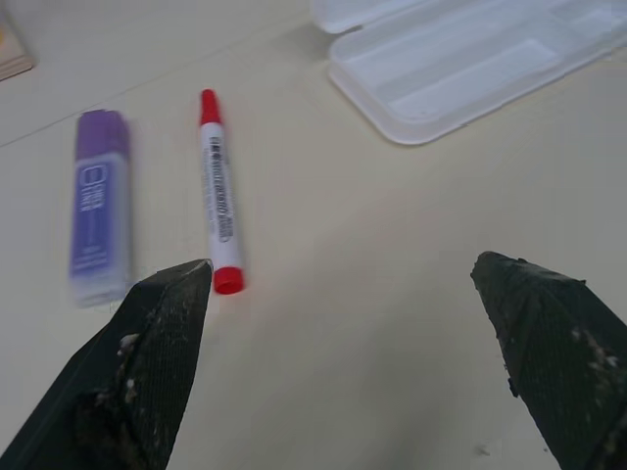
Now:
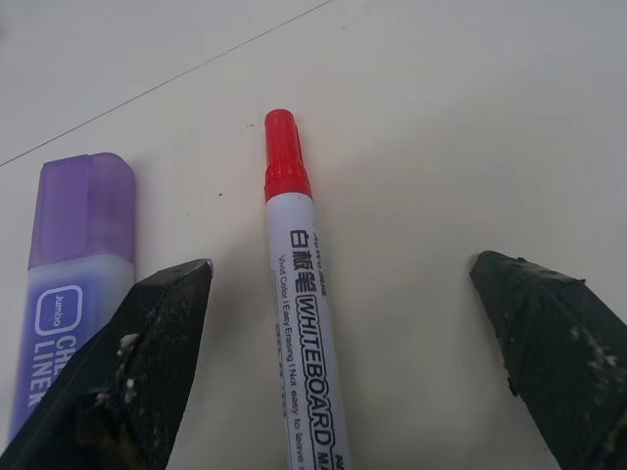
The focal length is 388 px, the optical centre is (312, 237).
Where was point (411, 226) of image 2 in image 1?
[274, 140]
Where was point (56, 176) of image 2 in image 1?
[87, 119]
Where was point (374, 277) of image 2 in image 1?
[254, 162]
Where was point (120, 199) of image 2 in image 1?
[121, 133]
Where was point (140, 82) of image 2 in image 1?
[128, 83]
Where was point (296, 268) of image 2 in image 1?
[211, 151]
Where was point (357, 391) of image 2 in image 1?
[243, 208]
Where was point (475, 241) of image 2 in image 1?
[304, 144]
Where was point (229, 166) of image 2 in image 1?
[181, 121]
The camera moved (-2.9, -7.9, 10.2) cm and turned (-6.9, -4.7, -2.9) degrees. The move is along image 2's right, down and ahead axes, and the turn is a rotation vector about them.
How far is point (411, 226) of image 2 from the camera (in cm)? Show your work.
In image 1: (274, 140)
Lens distortion: small
With the camera's turn undone = (274, 140) rotated by (6.9, 4.7, 2.9) degrees = (311, 88)
Parallax in y = 88 - 226 = -138 px
Pixels from centre = 88 - 237 = -149 px
Depth = (focal length * move down - pixels from centre * move ahead) / parallax = (388 * (-7.9) - (-149) * 10.2) / (-138) = (-3065.2 - (-1519.8)) / (-138) = -1545.4 / (-138) = 11.2 cm
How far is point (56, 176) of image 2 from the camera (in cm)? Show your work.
In image 1: (87, 119)
Lens distortion: small
With the camera's turn undone = (87, 119) rotated by (6.9, 4.7, 2.9) degrees = (126, 61)
Parallax in y = 61 - 176 = -115 px
Pixels from centre = 61 - 237 = -176 px
Depth = (focal length * move down - pixels from centre * move ahead) / parallax = (388 * (-7.9) - (-176) * 10.2) / (-115) = (-3065.2 - (-1795.2)) / (-115) = -1270 / (-115) = 11.0 cm
